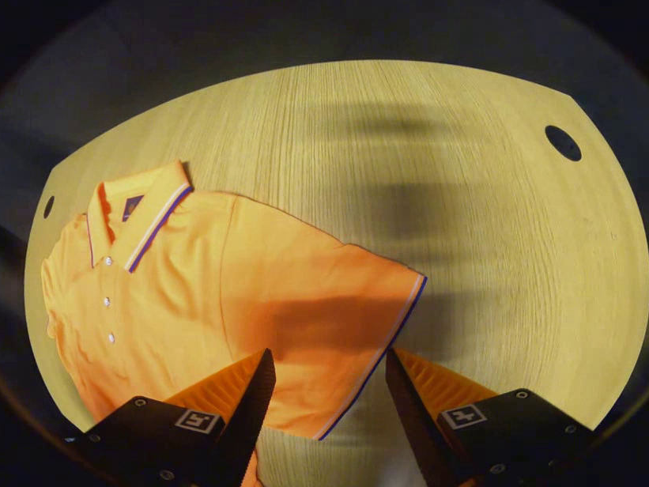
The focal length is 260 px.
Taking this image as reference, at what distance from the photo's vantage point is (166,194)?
0.627ft

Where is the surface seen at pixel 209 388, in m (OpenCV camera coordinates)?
(-0.053, 0.076, 0.091)

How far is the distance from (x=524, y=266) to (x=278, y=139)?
8.88 inches

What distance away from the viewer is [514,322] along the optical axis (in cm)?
12.9

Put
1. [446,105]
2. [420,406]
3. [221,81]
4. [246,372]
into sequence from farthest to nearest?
1. [221,81]
2. [446,105]
3. [246,372]
4. [420,406]

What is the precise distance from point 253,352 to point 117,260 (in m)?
0.168

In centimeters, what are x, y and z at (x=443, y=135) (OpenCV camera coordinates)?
(9.9, -10.3, 17.9)

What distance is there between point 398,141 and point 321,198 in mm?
83

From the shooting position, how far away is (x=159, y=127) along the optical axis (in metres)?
0.245

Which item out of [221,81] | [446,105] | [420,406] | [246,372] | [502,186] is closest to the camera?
[420,406]

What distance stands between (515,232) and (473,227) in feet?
0.121

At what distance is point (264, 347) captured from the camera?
5.94 inches

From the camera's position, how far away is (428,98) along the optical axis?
7.62 inches

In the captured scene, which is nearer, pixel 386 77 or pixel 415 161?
pixel 415 161

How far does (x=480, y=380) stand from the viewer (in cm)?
12.1

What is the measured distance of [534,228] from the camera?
0.144 meters

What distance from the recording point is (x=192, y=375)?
14.7 centimetres

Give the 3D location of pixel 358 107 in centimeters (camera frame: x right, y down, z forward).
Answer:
(3.1, -14.0, 20.0)

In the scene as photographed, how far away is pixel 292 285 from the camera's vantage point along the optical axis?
0.529ft

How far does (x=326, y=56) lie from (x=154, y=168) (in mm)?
241

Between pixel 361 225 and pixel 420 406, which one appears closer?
pixel 420 406

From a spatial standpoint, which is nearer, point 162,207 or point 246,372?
point 246,372

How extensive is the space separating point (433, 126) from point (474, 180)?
0.218ft
